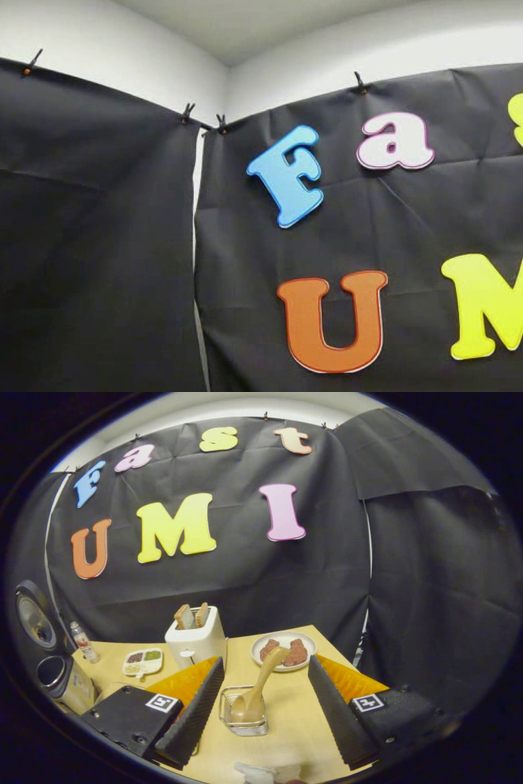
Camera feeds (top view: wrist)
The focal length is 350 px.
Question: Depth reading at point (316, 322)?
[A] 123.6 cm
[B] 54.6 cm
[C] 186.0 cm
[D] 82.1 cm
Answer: D

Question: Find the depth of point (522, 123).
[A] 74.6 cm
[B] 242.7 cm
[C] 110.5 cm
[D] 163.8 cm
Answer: A

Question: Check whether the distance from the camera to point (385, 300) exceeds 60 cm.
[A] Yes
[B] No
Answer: A

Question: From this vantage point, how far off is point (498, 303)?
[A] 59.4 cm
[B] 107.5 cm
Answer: A

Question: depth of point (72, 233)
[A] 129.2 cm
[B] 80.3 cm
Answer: B

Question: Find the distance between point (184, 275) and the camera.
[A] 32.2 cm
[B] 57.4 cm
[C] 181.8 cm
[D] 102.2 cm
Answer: D

